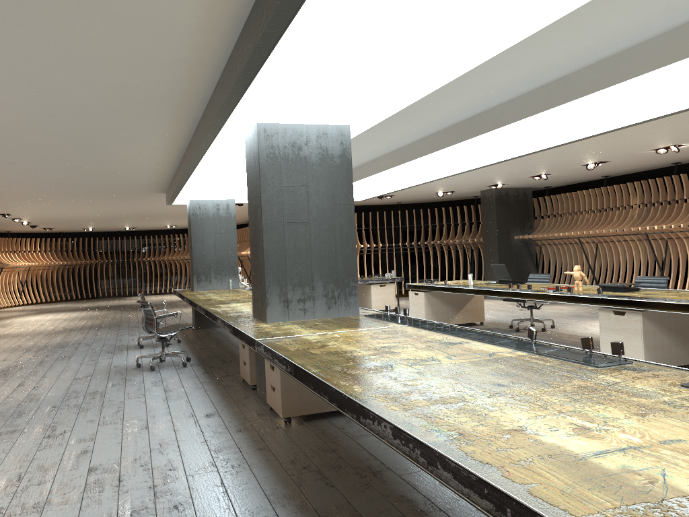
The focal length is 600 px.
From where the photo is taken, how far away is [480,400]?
7.42 feet

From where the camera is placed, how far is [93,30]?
12.1 feet

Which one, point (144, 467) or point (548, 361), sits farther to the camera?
point (144, 467)

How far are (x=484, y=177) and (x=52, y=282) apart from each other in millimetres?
21035

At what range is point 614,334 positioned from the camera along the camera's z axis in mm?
6072

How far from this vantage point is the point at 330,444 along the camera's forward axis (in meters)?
4.17

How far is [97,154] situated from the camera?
7.75 meters

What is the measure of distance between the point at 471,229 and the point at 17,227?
1622 cm

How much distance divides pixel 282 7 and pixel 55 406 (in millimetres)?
4634

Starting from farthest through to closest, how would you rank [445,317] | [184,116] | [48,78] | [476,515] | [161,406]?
[445,317]
[184,116]
[161,406]
[48,78]
[476,515]

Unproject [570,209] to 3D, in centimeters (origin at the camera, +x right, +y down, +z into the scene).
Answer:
(533, -93, 1410)

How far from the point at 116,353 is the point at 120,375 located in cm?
204

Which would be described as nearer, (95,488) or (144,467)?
(95,488)

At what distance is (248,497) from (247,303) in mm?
4652

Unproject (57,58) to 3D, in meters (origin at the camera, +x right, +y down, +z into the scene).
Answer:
(-1.99, -1.31, 4.13)

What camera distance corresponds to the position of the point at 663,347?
5.82 metres

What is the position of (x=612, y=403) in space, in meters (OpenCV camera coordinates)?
(0.96, 0.55, 2.13)

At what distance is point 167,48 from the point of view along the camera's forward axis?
4.05 m

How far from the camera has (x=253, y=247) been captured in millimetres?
5738

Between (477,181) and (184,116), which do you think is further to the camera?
(477,181)

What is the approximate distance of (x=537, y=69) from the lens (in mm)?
4916

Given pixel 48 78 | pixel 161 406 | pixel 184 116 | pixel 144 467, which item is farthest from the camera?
pixel 184 116

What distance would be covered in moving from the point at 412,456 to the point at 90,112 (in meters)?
4.97
